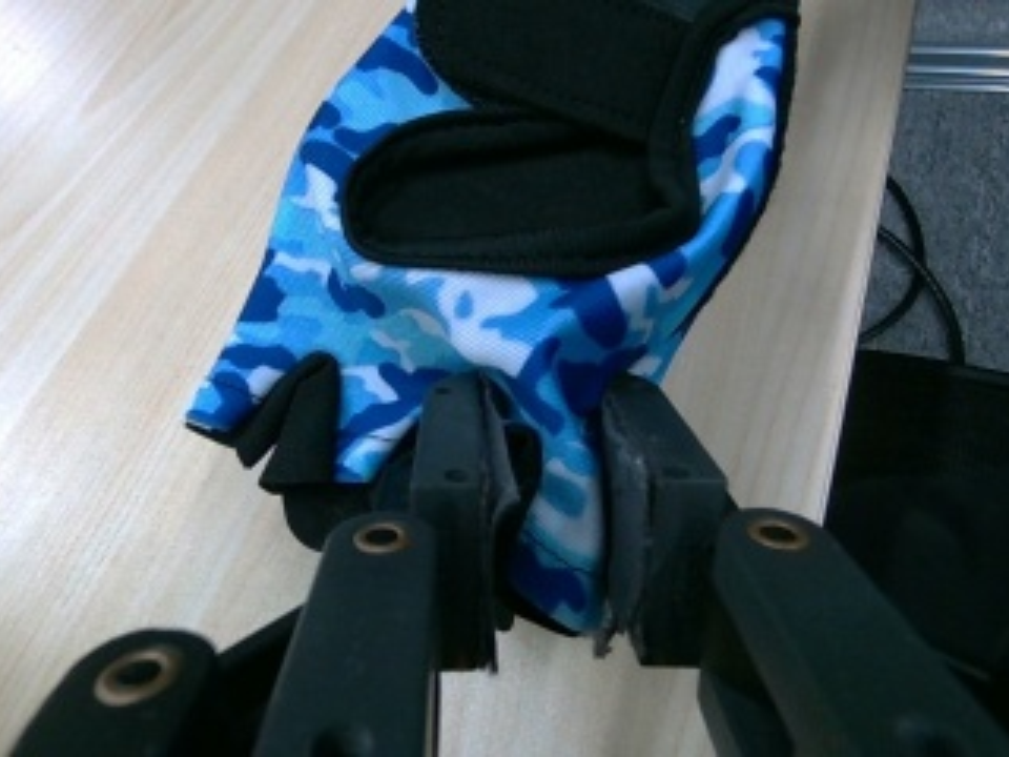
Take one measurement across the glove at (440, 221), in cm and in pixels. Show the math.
Real size ≈ 6.1 cm
Edge pixels: (291, 164), (691, 319)
Apparent size = sqrt((691 - 291)^2 + (319 - 164)^2) = 429 px
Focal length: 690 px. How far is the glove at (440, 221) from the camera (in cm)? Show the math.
Distance from the camera = focal length * real size / apparent size = 690 * 6.1 / 429 = 9.8 cm
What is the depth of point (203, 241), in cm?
19.8
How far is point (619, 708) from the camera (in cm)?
11.9
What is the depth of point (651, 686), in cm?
12.0
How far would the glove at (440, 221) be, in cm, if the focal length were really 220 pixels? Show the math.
Distance from the camera = focal length * real size / apparent size = 220 * 6.1 / 429 = 3.1 cm
